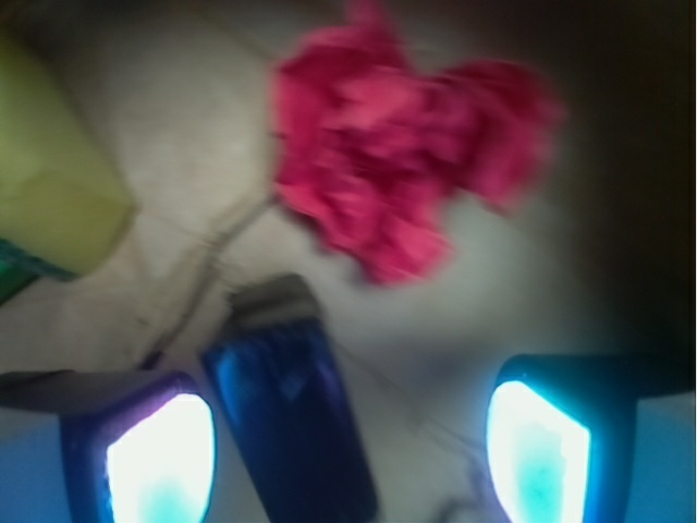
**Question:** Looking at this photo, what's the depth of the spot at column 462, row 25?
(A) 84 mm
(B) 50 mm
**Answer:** (A) 84 mm

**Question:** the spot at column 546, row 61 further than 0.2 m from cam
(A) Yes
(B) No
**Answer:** (B) No

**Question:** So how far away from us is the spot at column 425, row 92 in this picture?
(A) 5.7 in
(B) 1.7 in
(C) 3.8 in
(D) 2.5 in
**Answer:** (D) 2.5 in

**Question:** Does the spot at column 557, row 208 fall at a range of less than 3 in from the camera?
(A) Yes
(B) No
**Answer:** (B) No

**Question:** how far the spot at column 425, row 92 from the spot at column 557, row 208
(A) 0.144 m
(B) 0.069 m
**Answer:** (B) 0.069 m

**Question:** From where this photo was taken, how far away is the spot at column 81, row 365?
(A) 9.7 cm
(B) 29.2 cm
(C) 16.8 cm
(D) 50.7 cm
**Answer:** (A) 9.7 cm

